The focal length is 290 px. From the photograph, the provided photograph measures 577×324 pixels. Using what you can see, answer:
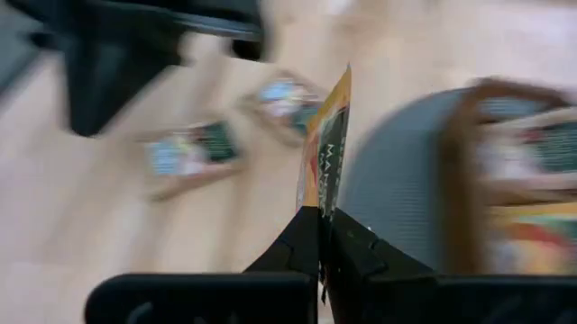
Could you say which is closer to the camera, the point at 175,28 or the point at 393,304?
the point at 393,304

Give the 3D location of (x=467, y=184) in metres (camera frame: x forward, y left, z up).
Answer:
(0.194, -0.119, -0.014)

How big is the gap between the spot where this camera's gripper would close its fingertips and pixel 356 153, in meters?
0.149

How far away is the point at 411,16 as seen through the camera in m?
0.367

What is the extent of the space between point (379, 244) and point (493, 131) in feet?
0.679

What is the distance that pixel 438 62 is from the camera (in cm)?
31.9

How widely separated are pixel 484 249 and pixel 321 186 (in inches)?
4.93

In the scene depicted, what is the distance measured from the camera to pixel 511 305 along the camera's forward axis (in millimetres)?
36

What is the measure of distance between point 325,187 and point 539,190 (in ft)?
0.575

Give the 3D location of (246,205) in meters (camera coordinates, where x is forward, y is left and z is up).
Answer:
(0.218, 0.032, -0.031)

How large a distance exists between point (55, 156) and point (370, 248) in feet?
0.881

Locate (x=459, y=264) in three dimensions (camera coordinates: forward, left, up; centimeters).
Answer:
(18.2, -10.7, -6.3)

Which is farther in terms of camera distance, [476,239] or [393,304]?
[476,239]

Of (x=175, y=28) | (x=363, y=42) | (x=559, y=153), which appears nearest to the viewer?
(x=175, y=28)

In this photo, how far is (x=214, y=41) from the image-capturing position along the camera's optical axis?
1.062ft

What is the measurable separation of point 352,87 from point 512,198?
0.543 ft

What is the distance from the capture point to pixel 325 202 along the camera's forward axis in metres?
0.094

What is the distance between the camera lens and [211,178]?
0.229 metres

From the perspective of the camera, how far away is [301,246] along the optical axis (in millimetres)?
71

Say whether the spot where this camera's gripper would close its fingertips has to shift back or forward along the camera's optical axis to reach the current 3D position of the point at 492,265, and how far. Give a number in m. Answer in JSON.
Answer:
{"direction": "forward", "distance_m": 0.050}

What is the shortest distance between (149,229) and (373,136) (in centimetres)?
19.5

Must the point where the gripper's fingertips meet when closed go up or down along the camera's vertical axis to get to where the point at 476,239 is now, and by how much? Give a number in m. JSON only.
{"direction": "down", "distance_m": 0.026}

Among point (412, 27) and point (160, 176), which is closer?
point (160, 176)

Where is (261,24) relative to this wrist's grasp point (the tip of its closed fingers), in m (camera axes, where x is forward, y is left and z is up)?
(0.046, 0.025, 0.093)

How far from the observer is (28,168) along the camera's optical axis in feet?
0.747

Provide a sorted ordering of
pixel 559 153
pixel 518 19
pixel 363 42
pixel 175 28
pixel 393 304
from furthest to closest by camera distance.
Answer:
pixel 518 19
pixel 363 42
pixel 559 153
pixel 175 28
pixel 393 304

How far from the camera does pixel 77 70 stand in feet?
0.532
